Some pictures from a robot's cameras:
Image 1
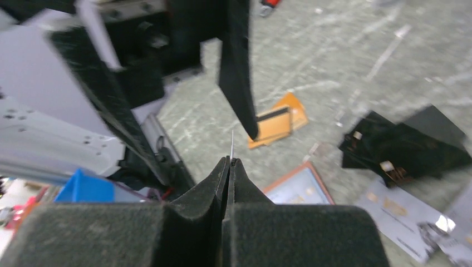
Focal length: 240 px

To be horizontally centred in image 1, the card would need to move left.
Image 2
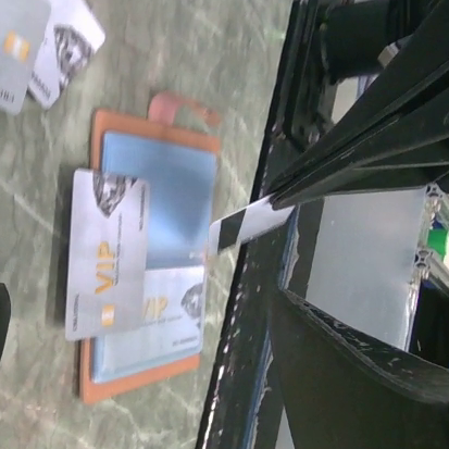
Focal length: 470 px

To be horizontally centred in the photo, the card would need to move right.
